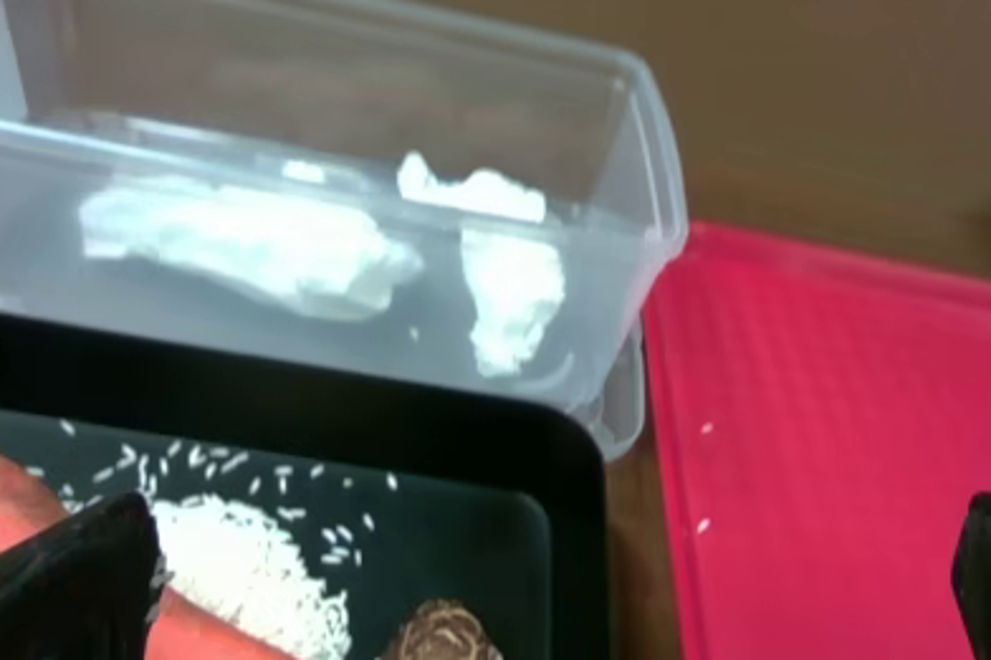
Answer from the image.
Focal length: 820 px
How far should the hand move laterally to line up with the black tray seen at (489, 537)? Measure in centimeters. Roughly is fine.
left by 3
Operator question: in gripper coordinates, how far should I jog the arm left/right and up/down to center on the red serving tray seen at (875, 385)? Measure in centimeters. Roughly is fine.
right by 16; down by 18
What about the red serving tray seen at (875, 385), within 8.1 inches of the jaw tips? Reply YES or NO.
NO
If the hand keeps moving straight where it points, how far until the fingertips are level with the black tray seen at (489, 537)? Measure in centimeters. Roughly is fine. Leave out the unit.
15
